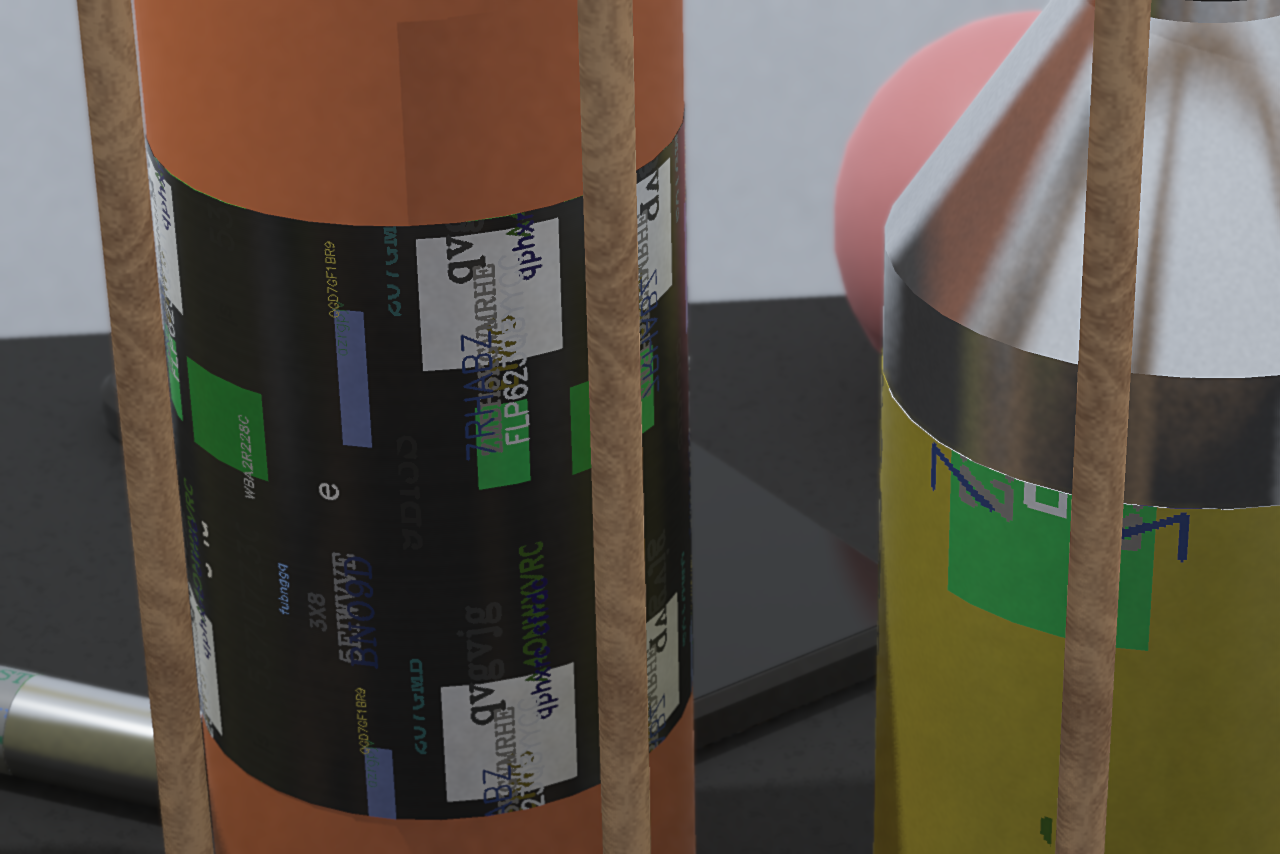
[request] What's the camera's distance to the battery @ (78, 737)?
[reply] 46.1 centimetres
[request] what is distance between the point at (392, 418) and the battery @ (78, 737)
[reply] 11.3 centimetres
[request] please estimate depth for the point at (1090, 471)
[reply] 33.3 centimetres
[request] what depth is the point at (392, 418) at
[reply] 36.8 centimetres
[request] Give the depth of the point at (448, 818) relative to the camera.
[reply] 39.3 centimetres
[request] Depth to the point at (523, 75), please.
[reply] 35.2 centimetres
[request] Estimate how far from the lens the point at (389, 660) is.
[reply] 38.3 centimetres
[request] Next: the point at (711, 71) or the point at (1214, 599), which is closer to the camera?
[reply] the point at (1214, 599)
